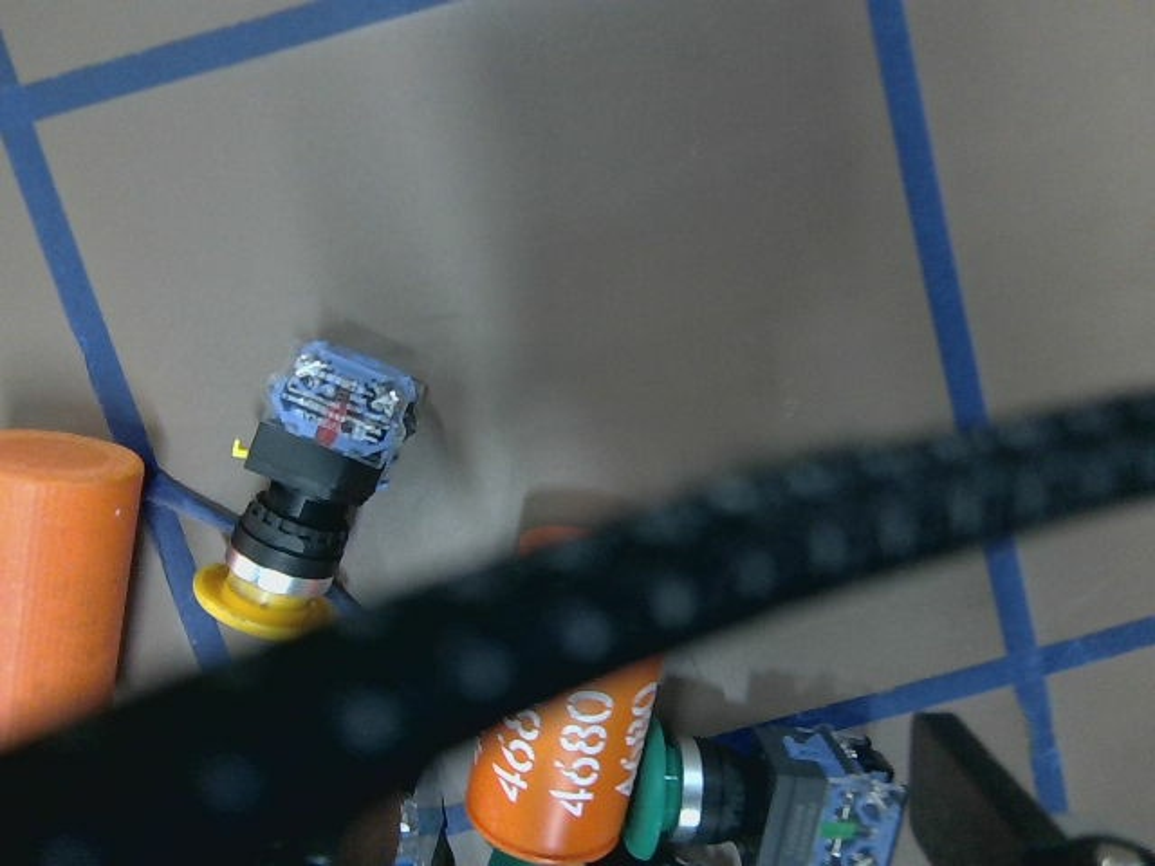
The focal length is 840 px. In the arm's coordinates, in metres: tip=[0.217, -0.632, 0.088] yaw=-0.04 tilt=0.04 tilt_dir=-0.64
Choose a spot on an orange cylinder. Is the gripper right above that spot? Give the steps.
Orange cylinder: at (69, 488)
Spot straight below the gripper: (614, 582)
Gap right in the image ≈ -0.138 m
Gap up in the image ≈ 0.041 m
Image right, in the arm's axes = (cos(yaw), sin(yaw)) = (cos(-0.04), sin(-0.04)) = (0.999, -0.040)
Image up, in the arm's axes = (-sin(yaw), cos(yaw)) = (0.040, 0.999)
Move = gap right * image right + gap up * image up = -0.138 * (0.999, -0.040) + 0.041 * (0.040, 0.999) = (-0.136, 0.046) m
New position = tip + move = (0.217, -0.632) + (-0.136, 0.046) = (0.081, -0.586) m
Length of the move = sqrt((-0.136)^2 + 0.046^2) = 0.144 m
Lined up (within 0.02 m)? 0.144 >= 0.02, so no
